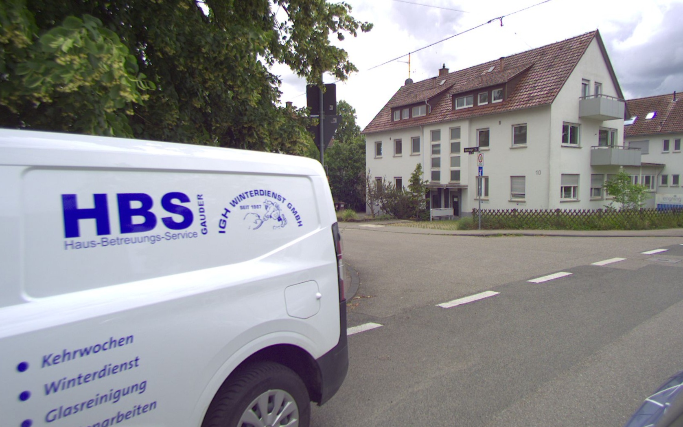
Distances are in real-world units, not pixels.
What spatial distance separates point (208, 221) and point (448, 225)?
20415 mm

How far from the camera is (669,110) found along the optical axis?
39107mm

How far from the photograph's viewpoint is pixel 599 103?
2314 cm

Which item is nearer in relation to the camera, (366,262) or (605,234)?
(366,262)

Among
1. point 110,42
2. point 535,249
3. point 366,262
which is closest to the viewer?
point 110,42

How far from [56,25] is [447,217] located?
28053mm

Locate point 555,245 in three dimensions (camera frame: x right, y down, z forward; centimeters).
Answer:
(666, 94, 1273)

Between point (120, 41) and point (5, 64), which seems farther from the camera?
point (5, 64)

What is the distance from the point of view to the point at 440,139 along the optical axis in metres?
29.0

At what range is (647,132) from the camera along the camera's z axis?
126 feet

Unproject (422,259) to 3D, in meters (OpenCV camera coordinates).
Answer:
(2.16, 1.17, 10.82)

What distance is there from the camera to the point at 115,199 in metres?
1.72

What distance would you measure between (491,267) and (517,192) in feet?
55.9

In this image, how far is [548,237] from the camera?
1510cm

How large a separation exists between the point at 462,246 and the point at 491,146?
583 inches

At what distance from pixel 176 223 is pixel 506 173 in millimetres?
25642

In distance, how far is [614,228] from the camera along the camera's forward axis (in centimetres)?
1722

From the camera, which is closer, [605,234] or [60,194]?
[60,194]

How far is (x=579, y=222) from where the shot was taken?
1764 cm

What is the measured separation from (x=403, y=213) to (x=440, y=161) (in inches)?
214

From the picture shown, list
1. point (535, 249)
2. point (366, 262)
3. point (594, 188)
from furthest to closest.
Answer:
1. point (594, 188)
2. point (535, 249)
3. point (366, 262)

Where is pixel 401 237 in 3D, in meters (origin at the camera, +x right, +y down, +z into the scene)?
(2.38, 0.92, 16.30)

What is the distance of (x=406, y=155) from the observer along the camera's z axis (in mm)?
32229
